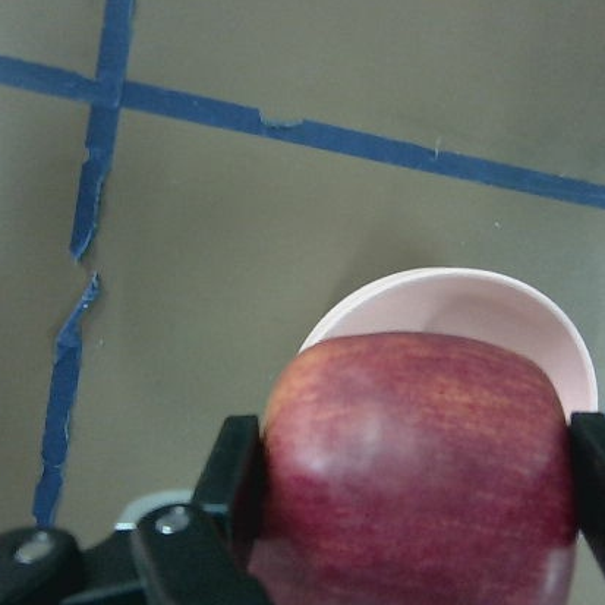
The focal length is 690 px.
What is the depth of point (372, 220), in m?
0.28
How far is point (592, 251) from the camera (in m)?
0.30
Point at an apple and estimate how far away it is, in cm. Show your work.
Pixel: (421, 522)
Endpoints: (268, 486), (572, 486)
Apparent span = 572 - 268 = 304 px
Real span ~ 6.1 cm
Distance = focal length * real span / apparent span = 690 * 6.1 / 304 = 13.8 cm
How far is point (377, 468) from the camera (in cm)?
13.1
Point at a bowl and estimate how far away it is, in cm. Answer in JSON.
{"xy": [479, 303], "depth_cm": 26.5}
